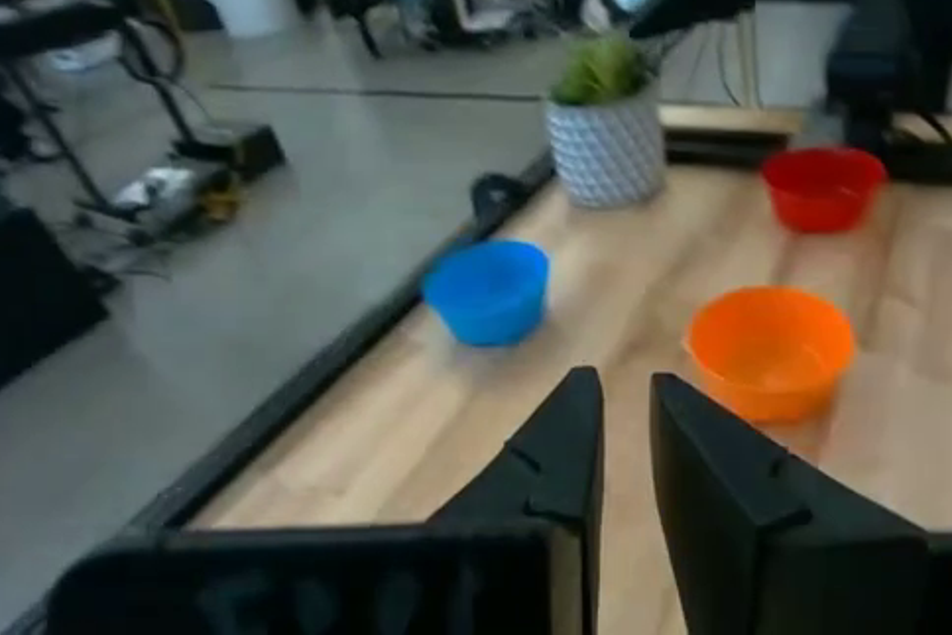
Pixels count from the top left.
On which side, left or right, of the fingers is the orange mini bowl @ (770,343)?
Right.
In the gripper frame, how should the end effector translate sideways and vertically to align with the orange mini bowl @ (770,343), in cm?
Right by 15.1 centimetres, then down by 16.5 centimetres.
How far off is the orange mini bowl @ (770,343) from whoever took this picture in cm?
52.3 centimetres.
